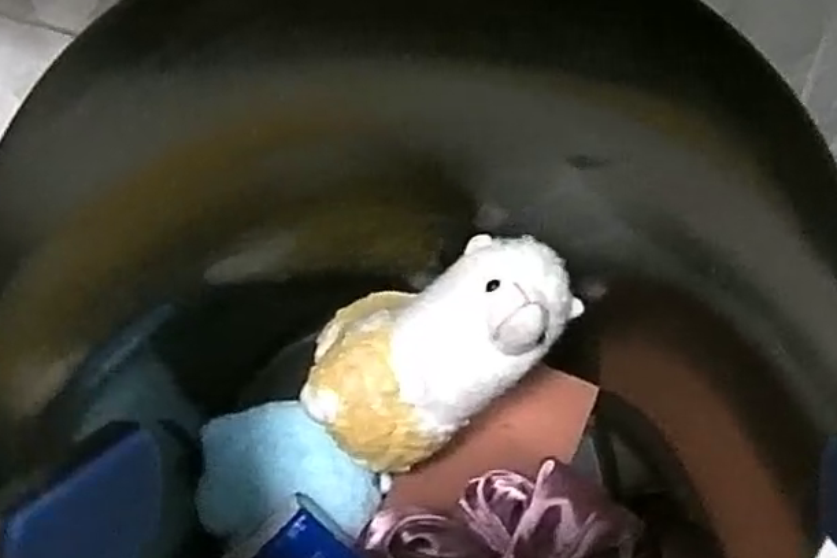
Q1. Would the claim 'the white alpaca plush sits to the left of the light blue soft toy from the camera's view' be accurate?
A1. no

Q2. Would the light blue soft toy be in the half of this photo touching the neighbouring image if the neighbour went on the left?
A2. yes

